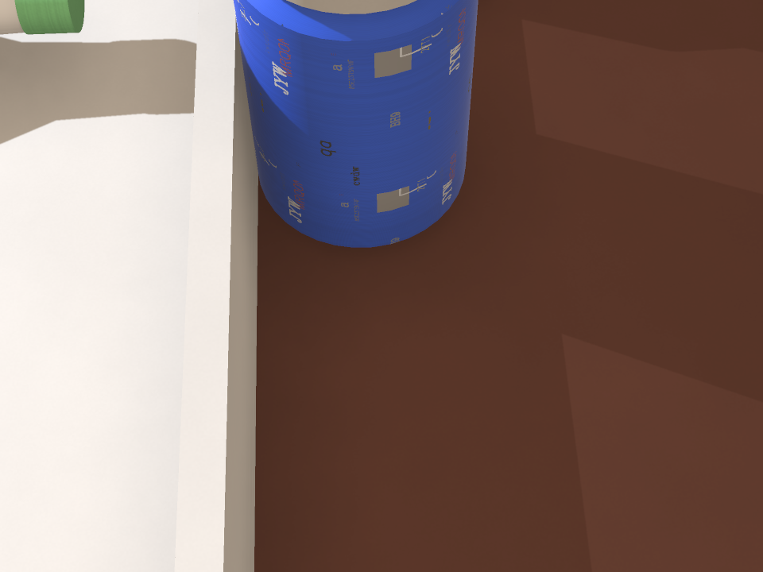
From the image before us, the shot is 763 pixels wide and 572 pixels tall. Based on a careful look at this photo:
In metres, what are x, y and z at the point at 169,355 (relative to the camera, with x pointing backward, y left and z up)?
(-0.409, 0.064, -0.021)

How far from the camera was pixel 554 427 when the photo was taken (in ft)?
1.309

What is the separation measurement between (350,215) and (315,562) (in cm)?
10.5

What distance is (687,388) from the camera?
0.405 meters

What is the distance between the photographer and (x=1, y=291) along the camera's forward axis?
1.383 ft

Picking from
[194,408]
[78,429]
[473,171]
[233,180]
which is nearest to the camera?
[194,408]

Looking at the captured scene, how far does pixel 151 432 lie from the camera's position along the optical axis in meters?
0.396

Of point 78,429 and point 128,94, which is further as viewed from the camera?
point 128,94

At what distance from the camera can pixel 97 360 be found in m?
0.408

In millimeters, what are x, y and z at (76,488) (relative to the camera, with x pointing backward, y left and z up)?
(-386, 88, -58)

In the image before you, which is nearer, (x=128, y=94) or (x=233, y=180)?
(x=233, y=180)

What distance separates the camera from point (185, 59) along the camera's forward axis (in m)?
0.471

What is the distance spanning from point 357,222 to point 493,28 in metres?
0.111

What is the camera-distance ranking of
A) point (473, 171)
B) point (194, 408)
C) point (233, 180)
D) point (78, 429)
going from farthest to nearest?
point (473, 171) → point (78, 429) → point (233, 180) → point (194, 408)

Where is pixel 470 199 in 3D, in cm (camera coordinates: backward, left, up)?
(-44.3, -2.9, 2.9)

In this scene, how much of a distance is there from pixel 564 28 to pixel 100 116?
0.546 ft

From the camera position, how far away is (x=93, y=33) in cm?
47.8

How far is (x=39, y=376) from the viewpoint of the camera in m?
0.406

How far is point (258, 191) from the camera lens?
0.445 meters

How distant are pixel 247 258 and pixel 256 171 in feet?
0.182

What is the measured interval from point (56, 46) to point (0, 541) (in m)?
0.184

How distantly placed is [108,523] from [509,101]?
7.76 inches
